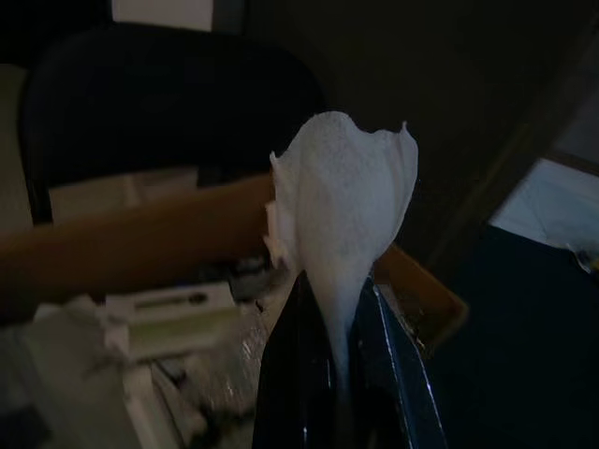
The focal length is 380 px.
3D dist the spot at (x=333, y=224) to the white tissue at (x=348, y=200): 0.006 m
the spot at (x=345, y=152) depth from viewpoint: 0.088 m
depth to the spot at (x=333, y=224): 0.080 m
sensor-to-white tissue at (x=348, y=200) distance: 0.082 m
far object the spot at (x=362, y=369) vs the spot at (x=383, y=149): the spot at (x=383, y=149)
